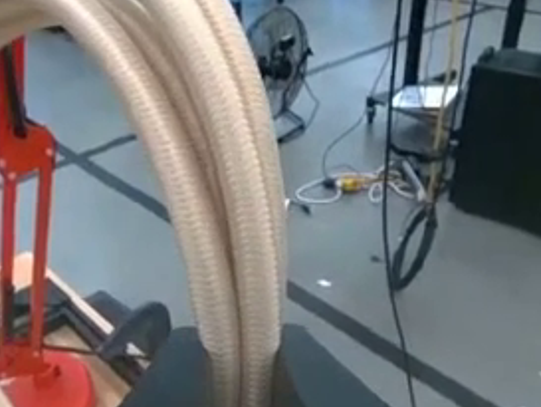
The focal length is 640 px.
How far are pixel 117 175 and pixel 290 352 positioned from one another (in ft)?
9.472

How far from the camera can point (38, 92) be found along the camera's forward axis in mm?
3808

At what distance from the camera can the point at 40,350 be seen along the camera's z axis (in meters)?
0.607

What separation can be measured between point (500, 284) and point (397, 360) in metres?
0.527

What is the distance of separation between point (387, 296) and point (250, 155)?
213.2cm

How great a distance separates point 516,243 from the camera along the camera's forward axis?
246.2 centimetres

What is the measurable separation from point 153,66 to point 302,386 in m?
0.054

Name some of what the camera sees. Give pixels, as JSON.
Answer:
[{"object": "coiled cream cable", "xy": [191, 143]}, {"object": "red lamp stand", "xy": [24, 243]}]

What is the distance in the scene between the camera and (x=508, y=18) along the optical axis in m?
2.899

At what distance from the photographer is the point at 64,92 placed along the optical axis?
149.48 inches

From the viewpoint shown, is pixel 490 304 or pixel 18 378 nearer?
pixel 18 378

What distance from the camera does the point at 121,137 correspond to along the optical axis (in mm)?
3225

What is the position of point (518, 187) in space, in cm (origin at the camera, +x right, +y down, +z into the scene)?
(86.5, -5.0, 246.7)

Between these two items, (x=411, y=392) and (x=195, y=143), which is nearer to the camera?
(x=195, y=143)

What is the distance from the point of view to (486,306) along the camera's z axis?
214.4 cm

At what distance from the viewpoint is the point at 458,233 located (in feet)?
8.236

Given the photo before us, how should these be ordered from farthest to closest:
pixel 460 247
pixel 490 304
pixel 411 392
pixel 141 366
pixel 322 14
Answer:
1. pixel 322 14
2. pixel 460 247
3. pixel 490 304
4. pixel 411 392
5. pixel 141 366

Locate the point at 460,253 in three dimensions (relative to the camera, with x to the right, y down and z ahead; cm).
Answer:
(65.5, 17.9, 239.5)
